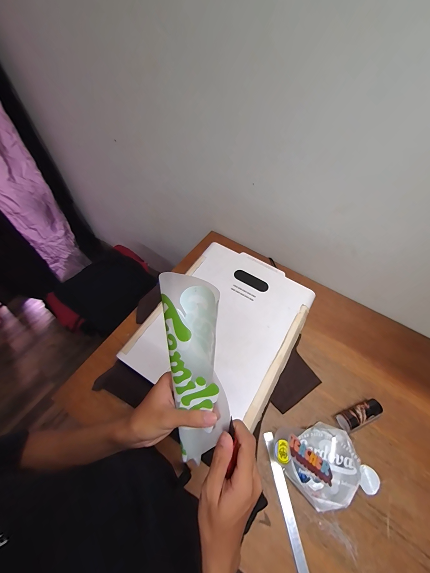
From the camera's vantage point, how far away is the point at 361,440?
28.01 inches

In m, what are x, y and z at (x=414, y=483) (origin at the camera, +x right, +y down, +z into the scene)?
(0.553, 0.546, 0.662)

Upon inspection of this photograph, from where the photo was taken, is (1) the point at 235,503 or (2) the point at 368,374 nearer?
(1) the point at 235,503

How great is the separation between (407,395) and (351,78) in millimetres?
942

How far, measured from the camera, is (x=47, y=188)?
5.174ft

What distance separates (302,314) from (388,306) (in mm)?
469

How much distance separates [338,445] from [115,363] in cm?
70.7

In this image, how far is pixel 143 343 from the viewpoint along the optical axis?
670 mm

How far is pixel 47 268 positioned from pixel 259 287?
1.613 meters

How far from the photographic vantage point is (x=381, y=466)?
680 millimetres

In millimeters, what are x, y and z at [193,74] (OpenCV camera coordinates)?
(-93, -916, 1031)

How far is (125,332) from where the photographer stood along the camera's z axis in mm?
848

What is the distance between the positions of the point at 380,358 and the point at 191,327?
2.816 feet

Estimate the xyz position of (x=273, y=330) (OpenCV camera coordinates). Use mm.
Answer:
(174, 130, 706)

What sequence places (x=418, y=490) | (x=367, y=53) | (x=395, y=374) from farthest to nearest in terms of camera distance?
(x=395, y=374) > (x=418, y=490) > (x=367, y=53)

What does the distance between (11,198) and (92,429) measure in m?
1.722

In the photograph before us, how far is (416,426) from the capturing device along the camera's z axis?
2.384 feet

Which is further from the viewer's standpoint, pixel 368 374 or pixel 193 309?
pixel 368 374

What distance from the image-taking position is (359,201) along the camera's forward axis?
0.827 metres

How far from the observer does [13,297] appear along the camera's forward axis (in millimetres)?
1711

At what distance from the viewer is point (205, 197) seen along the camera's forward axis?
70.78 inches

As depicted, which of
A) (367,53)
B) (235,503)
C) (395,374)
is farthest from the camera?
(395,374)

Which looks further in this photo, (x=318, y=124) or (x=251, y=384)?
(x=318, y=124)
